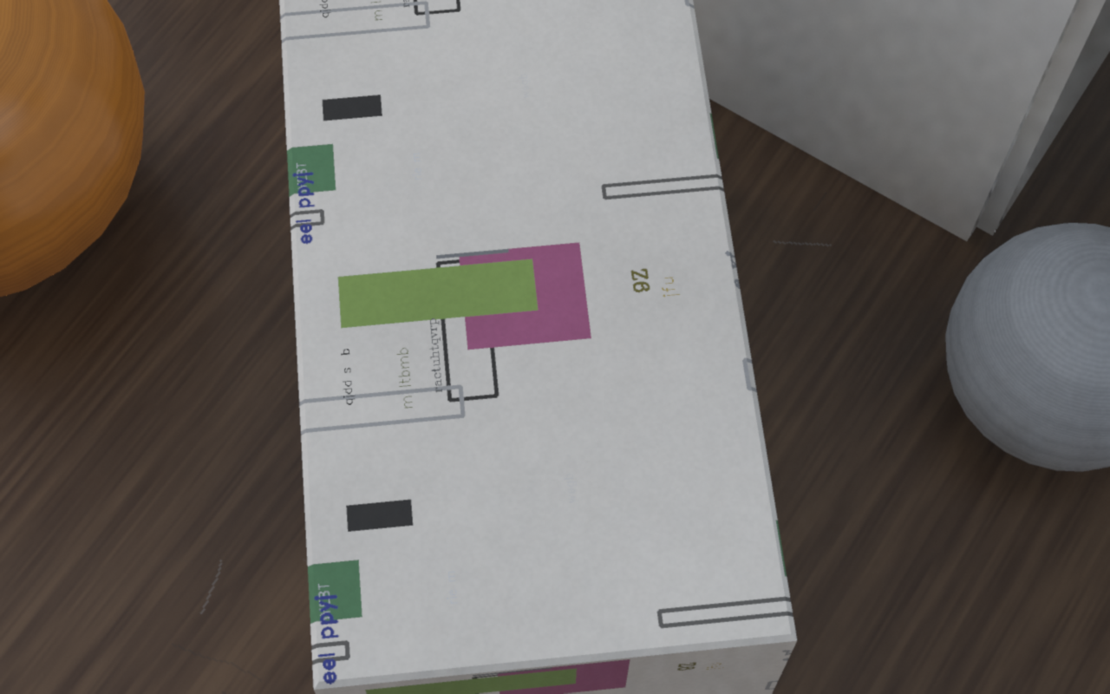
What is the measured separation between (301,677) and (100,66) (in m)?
0.11

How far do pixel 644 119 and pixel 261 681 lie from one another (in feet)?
0.39

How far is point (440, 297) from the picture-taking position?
0.26 meters

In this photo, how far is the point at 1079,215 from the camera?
1.141 ft

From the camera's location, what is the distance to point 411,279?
0.26 metres

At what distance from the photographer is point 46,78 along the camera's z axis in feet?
0.97

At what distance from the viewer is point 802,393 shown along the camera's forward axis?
332mm

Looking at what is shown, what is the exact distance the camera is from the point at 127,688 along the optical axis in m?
0.31

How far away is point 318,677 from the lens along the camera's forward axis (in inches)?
9.39

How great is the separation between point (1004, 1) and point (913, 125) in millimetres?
44

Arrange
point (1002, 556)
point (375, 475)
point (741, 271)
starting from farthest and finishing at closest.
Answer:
point (741, 271) → point (1002, 556) → point (375, 475)

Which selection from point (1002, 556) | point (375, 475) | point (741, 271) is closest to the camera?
point (375, 475)

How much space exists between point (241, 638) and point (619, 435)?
95 mm

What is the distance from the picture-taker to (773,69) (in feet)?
1.10

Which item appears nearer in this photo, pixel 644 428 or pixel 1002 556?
pixel 644 428

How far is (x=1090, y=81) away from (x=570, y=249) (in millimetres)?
145

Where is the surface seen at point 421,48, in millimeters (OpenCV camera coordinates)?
(-21, -46, 279)

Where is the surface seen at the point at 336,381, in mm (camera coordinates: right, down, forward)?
(-31, 5, 256)

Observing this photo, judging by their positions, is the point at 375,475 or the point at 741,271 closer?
the point at 375,475

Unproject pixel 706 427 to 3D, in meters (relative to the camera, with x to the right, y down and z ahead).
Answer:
(0.021, 0.011, 0.253)

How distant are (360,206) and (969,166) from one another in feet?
0.39

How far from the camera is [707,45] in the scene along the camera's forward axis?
0.34 metres
